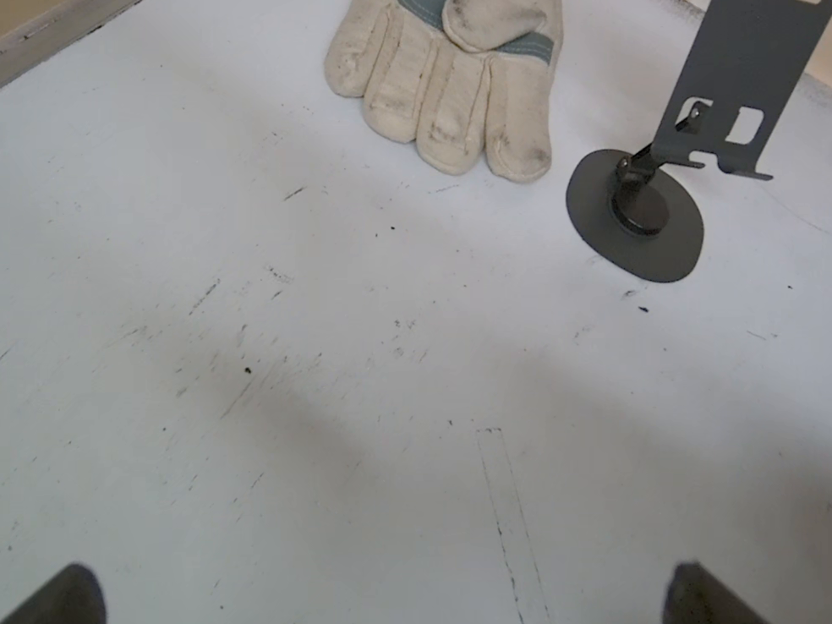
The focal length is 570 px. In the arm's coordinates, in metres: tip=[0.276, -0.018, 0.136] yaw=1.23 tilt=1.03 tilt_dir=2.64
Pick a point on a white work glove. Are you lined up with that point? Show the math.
White work glove: at (448, 63)
Spot straight below the gripper: (296, 619)
Gap right in the image ≈ 0.065 m
Gap up in the image ≈ 0.263 m
Image right, in the arm's axes = (cos(yaw), sin(yaw)) = (cos(1.23), sin(1.23)) = (0.334, 0.942)
Image up, in the arm's axes = (-sin(yaw), cos(yaw)) = (-0.942, 0.334)
Move = gap right * image right + gap up * image up = 0.065 * (0.334, 0.942) + 0.263 * (-0.942, 0.334) = (-0.226, 0.149) m
Goal = tip + move = (0.276, -0.018) + (-0.226, 0.149) = (0.050, 0.131) m
Distance to move = sqrt((-0.226)^2 + 0.149^2) = 0.271 m
Lined up (within 0.02 m)? 0.271 >= 0.02, so no
